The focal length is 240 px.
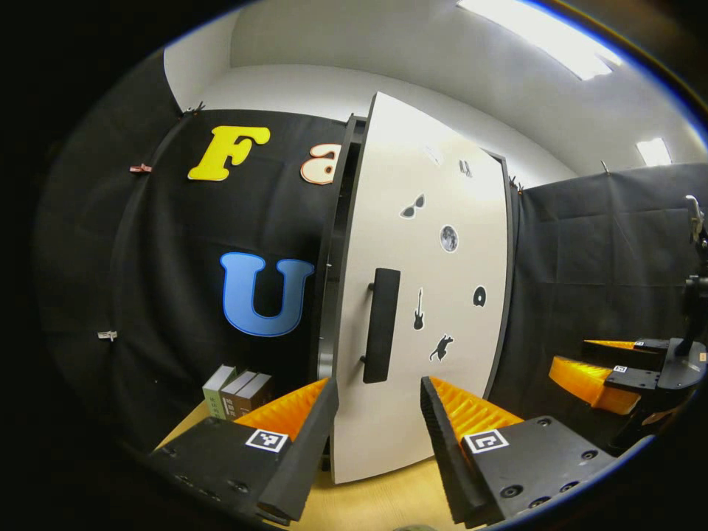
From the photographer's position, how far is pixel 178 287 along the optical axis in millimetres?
651

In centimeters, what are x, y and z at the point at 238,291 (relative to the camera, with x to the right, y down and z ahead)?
(-38.9, 9.7, 72.1)

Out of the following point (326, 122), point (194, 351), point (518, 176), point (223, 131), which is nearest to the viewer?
point (194, 351)

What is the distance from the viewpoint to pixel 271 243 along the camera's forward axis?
775 millimetres

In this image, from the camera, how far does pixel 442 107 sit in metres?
1.095

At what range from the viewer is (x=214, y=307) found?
0.688 metres

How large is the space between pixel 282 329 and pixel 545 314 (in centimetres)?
114.5

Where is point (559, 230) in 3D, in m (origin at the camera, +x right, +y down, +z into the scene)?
(0.996, -0.205, 0.821)

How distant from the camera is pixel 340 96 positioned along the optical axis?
933 mm

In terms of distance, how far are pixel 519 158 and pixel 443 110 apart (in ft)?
2.180

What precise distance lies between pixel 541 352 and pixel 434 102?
1.739 meters

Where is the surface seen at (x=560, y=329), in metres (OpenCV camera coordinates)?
(0.935, 0.335, 0.737)

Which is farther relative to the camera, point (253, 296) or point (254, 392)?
point (253, 296)

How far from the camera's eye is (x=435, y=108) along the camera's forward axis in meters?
1.076

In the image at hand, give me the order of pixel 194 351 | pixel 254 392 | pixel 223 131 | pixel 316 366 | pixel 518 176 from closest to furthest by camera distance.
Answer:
pixel 316 366
pixel 254 392
pixel 194 351
pixel 223 131
pixel 518 176

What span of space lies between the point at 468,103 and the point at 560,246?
1.311m

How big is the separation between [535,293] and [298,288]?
3.535 ft

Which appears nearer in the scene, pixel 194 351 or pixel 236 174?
pixel 194 351

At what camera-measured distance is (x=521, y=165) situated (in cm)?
118.7

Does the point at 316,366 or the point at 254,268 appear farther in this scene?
the point at 254,268

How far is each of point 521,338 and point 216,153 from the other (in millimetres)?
1669

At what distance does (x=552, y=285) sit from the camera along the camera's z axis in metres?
0.818

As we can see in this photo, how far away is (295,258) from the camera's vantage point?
31.28 inches
